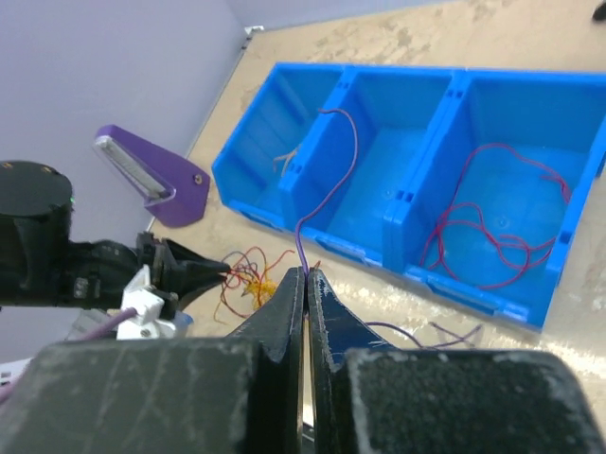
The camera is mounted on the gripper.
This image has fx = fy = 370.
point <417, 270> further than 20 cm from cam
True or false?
True.
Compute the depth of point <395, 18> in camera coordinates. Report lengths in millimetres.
The camera is 678 mm from point <395, 18>.
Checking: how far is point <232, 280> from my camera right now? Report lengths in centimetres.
The camera is 59.0 cm from point <232, 280>.
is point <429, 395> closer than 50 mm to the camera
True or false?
True.
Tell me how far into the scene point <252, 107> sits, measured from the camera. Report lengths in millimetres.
Its depth is about 570 mm.
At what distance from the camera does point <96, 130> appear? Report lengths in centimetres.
Its depth is about 69.1 cm.
